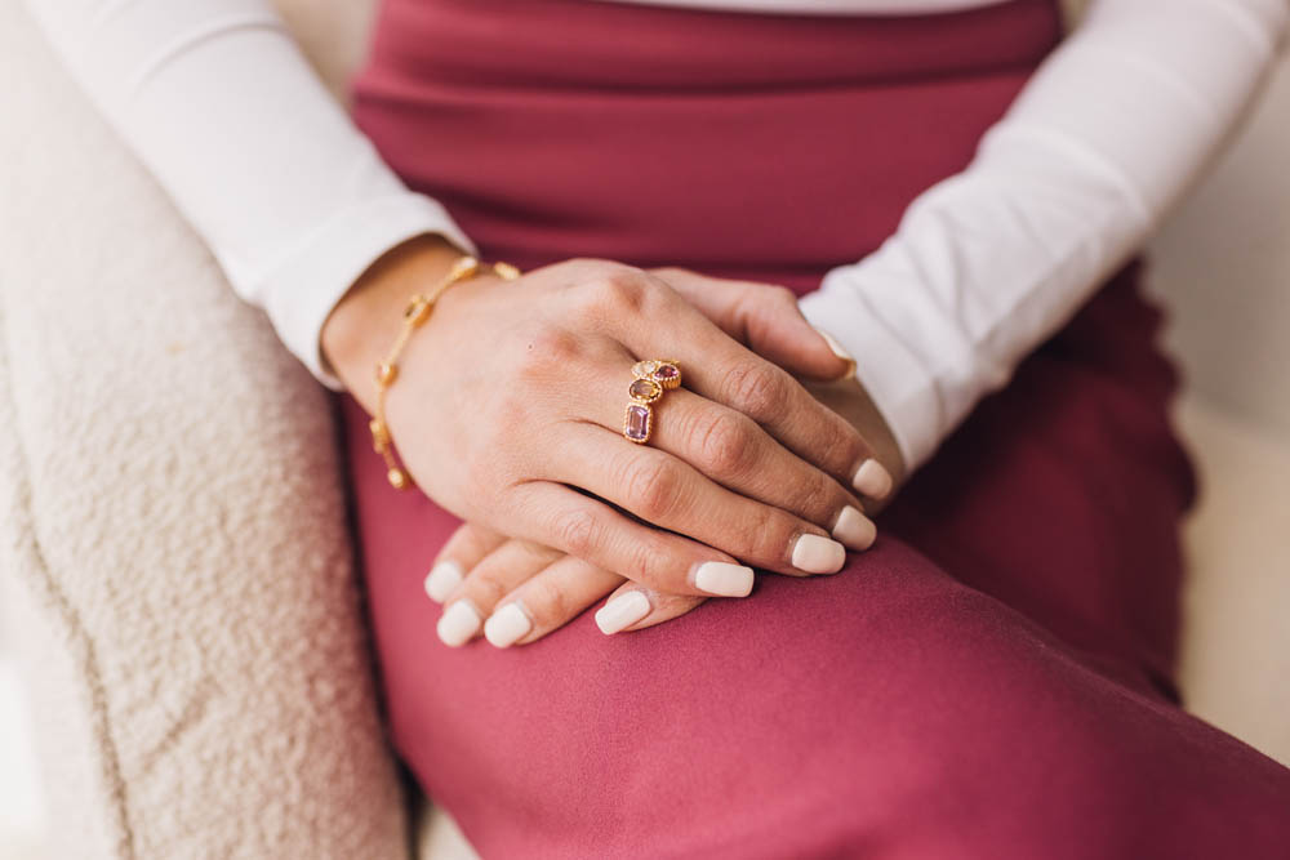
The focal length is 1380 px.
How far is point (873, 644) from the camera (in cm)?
33.1
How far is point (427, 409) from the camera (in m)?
0.403
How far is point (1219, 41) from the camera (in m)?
0.496
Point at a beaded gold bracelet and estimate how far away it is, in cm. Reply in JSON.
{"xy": [396, 350], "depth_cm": 41.8}
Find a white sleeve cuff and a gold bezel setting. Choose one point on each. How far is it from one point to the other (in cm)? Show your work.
White sleeve cuff: pixel (342, 267), depth ~ 42.5 cm
Gold bezel setting: pixel (643, 400), depth ~ 36.4 cm
Offset in the image plane ~ 10.2 cm
Depth offset = 42.5 - 36.4 = 6.1 cm
Total distance = sqrt(offset in the image plane**2 + depth offset**2) = sqrt(10.2**2 + 6.1**2) = 11.9 cm
